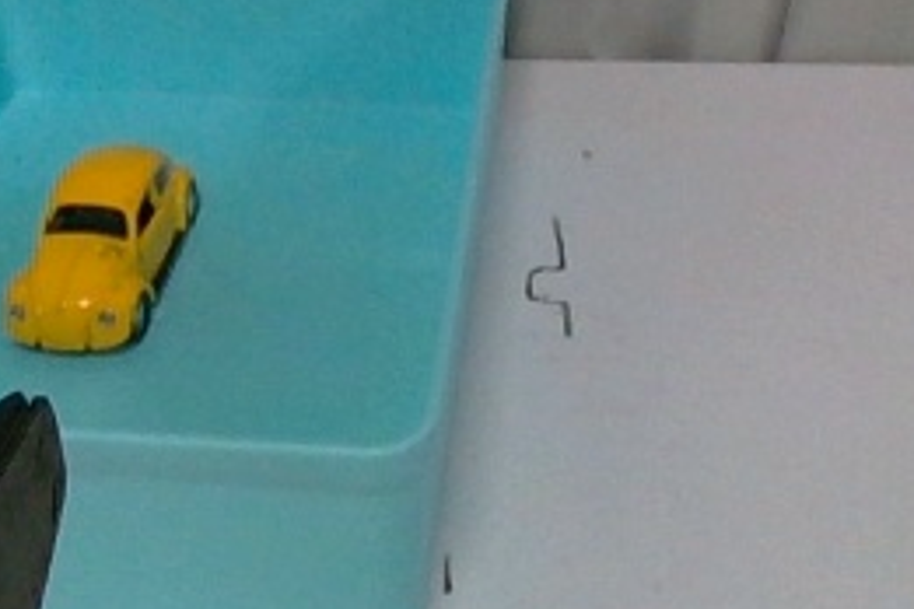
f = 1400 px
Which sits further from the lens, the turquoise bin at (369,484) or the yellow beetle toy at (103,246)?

The yellow beetle toy

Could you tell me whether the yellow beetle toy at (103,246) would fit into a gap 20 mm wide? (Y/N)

N

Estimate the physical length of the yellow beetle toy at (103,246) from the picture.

78 mm

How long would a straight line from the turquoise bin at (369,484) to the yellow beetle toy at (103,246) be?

190 mm

